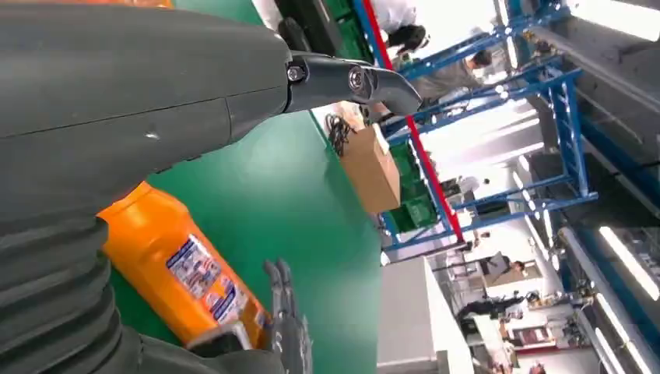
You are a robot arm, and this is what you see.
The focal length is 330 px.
1. What is the depth value of the point at (120, 226), in meters? Number only.
0.282
2. What depth would a depth sensor at the camera report for the point at (146, 255), in meters? Number only.
0.294
3. What distance is the point at (152, 228) from the camera at, in meters? Number only.
0.298
